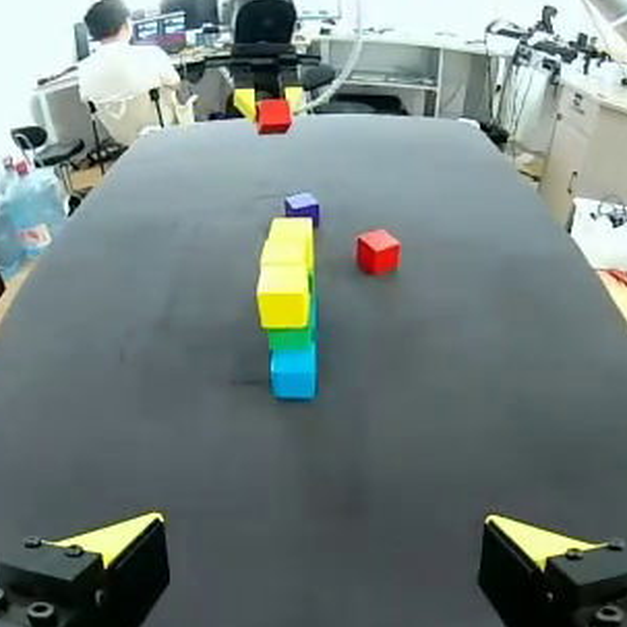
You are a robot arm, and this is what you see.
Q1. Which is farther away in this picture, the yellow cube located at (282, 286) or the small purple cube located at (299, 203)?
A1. the small purple cube

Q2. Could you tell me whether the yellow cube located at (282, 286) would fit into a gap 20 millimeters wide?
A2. no

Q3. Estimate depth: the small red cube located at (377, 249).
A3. ~407 millimeters

